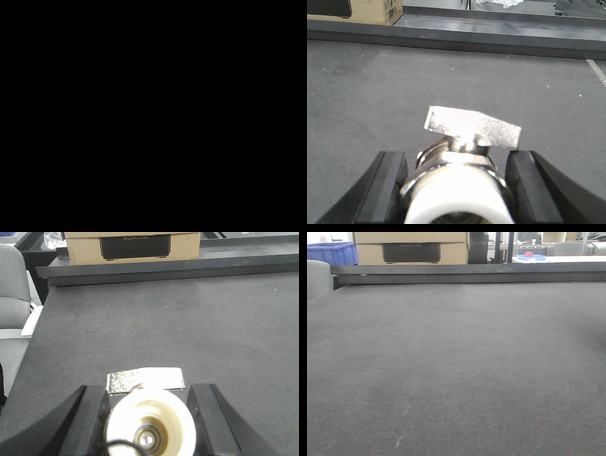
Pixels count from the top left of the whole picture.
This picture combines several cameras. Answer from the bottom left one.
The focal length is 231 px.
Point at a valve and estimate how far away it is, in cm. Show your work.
Position in the image: (149, 419)
Opposite edges: (107, 421), (193, 421)
Span in pixels = 193 − 107 = 86 px
Actual span ≈ 3.5 cm
Depth = focal length × actual span / span in pixels = 231 × 3.5 / 86 = 9.4 cm
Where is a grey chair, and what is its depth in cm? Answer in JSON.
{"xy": [11, 288], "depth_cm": 105.7}
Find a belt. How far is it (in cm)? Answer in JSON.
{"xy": [163, 378], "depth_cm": 14.3}
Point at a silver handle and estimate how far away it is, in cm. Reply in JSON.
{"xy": [144, 378], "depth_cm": 13.9}
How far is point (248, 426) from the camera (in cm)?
8.4
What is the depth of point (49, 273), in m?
0.824
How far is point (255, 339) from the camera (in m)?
0.650
